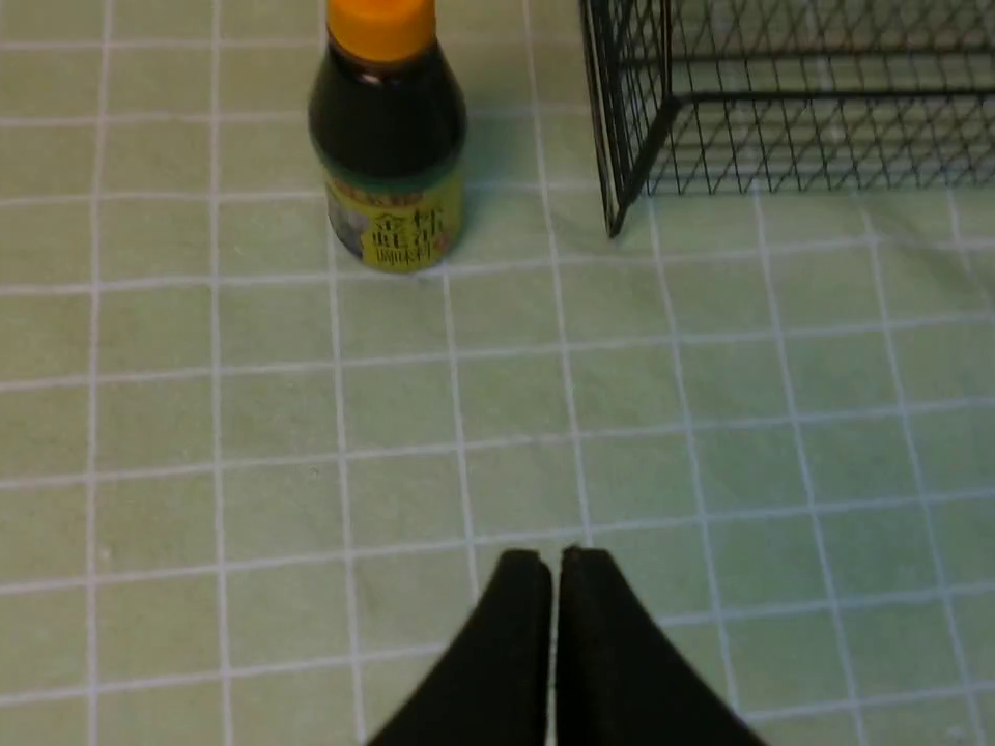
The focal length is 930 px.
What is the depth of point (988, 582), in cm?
38.7
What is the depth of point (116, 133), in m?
0.408
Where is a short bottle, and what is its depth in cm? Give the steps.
Position in the image: (388, 117)
Edge pixels: (311, 136), (464, 136)
Span in pixels = 464 - 311 = 153 px
Physical span ≈ 5.2 cm
Depth = focal length * physical span / span in pixels = 930 * 5.2 / 153 = 31.6 cm
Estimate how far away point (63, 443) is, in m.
0.366
